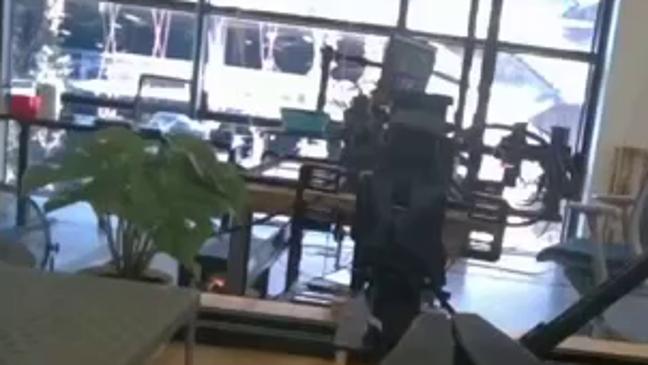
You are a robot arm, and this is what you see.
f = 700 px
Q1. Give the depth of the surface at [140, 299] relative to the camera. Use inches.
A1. 18.0

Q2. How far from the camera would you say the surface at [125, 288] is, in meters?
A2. 0.474

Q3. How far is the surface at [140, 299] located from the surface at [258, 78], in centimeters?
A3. 410.3

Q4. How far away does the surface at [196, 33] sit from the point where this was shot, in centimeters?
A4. 452.8

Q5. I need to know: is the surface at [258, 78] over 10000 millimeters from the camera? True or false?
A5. false

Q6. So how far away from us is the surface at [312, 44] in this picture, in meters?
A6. 4.430

